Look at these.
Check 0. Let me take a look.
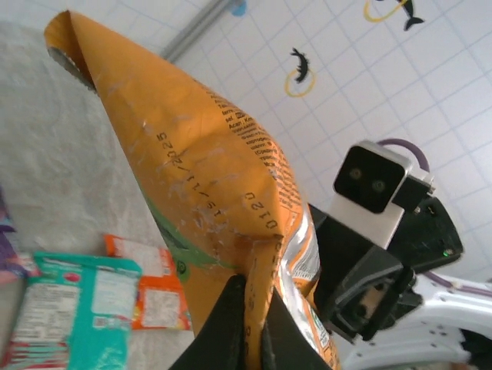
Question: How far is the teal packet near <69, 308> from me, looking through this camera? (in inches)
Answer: 13.2 in

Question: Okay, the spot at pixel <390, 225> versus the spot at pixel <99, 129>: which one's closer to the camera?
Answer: the spot at pixel <390, 225>

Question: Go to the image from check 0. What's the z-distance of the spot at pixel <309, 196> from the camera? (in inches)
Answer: 31.5 in

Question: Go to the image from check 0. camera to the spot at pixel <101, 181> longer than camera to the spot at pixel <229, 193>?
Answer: yes

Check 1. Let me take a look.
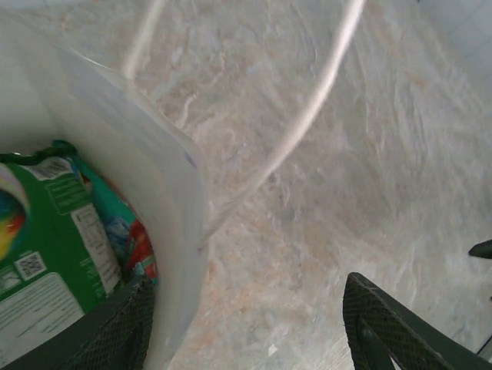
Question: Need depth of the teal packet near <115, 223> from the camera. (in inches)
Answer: 9.4 in

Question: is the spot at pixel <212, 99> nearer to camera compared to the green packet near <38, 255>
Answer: no

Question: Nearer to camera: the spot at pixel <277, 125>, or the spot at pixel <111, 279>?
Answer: the spot at pixel <111, 279>

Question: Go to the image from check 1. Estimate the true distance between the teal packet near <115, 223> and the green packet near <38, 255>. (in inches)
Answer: 2.8 in

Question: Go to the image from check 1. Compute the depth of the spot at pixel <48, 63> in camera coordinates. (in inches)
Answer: 5.3 in

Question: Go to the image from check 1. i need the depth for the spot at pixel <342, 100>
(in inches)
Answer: 20.1 in

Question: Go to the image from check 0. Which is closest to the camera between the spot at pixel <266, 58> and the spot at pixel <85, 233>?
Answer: the spot at pixel <85, 233>

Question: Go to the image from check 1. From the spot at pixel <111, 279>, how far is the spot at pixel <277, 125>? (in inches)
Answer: 12.8 in

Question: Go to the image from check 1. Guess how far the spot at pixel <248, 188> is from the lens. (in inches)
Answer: 16.0 in

